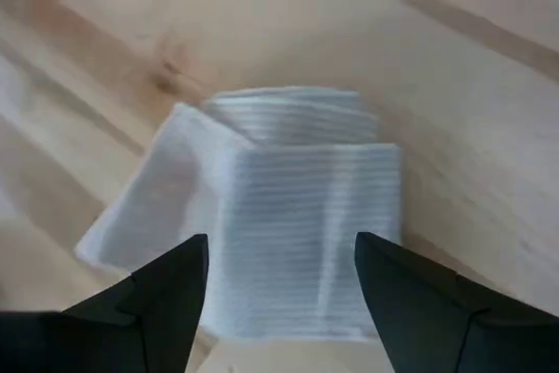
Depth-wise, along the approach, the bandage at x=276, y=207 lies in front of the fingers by 1 centimeter.
